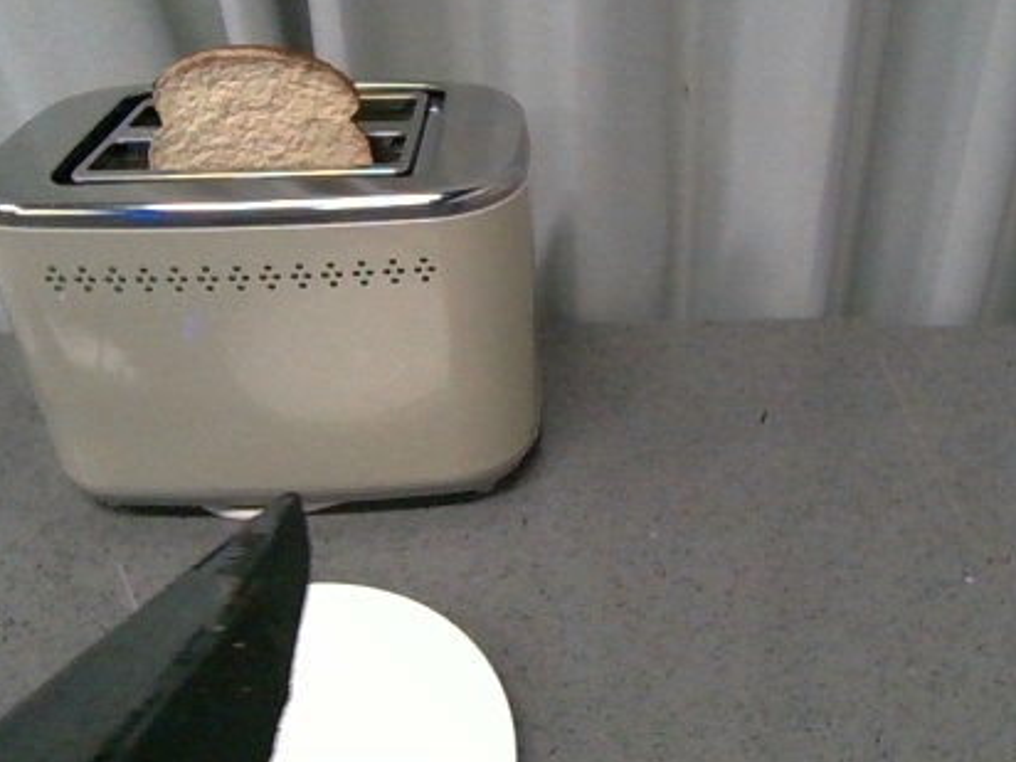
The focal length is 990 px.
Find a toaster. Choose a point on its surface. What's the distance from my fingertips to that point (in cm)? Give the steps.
Where the fingertips would meet: at (665, 521), depth ≈ 10.0 cm
Toaster: at (270, 326), depth ≈ 44.3 cm
Forward = object depth − fingertip depth = 44.3 − 10.0 = 34.3 cm
Right of the fingertips ≈ -15.2 cm
Down from the fingertips ≈ -1.1 cm
Distance = √(forward² + right² + down²) = √(34.3² + (-15.2)² + (-1.1)²) = 37.5 cm
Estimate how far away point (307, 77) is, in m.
0.45
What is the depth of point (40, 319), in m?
0.44
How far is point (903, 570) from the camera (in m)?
0.47
